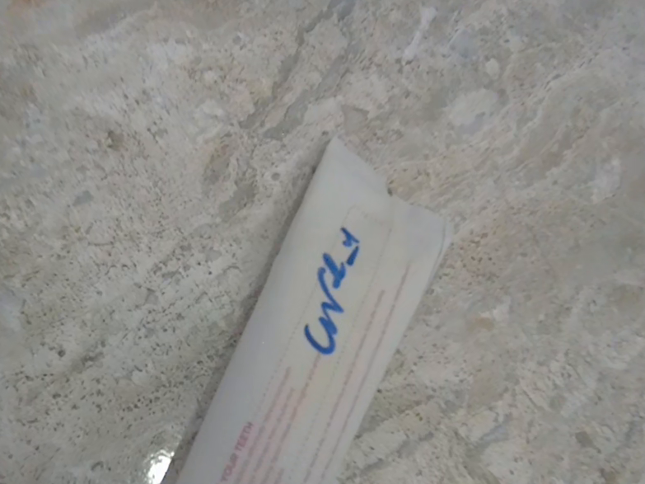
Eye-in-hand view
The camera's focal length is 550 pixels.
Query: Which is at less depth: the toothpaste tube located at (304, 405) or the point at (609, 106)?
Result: The toothpaste tube located at (304, 405)
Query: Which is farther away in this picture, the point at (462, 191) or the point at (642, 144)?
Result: The point at (642, 144)
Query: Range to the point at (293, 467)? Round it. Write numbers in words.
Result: Thirteen centimetres
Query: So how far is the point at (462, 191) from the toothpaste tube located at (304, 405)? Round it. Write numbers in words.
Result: Ten centimetres
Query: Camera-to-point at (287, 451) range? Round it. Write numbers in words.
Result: Thirteen centimetres
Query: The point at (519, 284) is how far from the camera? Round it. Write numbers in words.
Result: Twenty centimetres
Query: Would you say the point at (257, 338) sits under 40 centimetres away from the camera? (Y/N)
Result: Y
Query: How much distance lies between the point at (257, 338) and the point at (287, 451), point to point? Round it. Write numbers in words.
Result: Three centimetres
